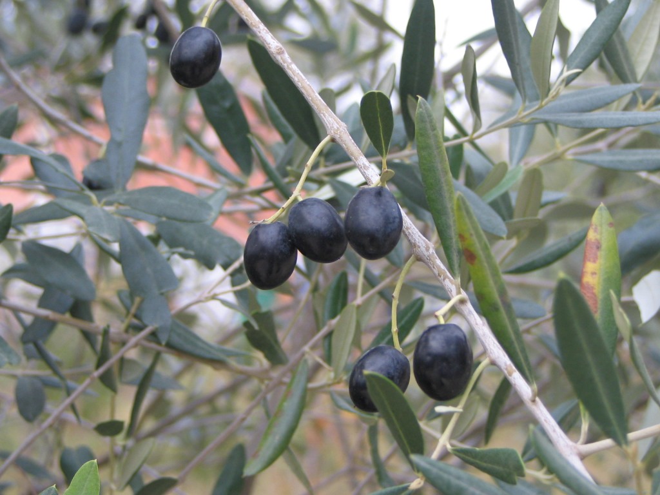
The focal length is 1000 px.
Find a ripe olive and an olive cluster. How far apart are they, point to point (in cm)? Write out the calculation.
Ripe olive: at (443, 361), depth: about 24.9 cm
Olive cluster: at (322, 235), depth: about 26.3 cm
Difference across the image: about 4.4 cm
Depth difference = 26.3 - 24.9 = 1.4 cm
Straight-line distance = sqrt(difference across the image^2 + depth difference^2) = sqrt(4.4^2 + 1.4^2) = 4.6 cm
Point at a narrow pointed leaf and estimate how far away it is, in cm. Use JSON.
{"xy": [490, 289], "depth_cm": 25.7}
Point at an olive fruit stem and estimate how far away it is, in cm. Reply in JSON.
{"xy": [396, 300], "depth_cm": 26.4}
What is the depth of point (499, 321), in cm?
26.1
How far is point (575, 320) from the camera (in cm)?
23.0
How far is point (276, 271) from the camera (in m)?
0.27
